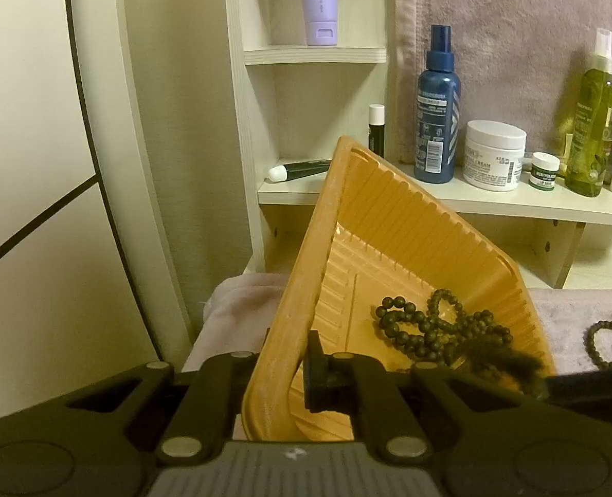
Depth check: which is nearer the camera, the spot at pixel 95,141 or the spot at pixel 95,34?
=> the spot at pixel 95,34
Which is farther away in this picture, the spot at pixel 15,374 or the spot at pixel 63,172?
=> the spot at pixel 63,172
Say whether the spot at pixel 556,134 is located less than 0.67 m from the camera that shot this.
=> yes
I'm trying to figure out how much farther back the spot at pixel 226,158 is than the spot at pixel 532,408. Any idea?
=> 0.383 m
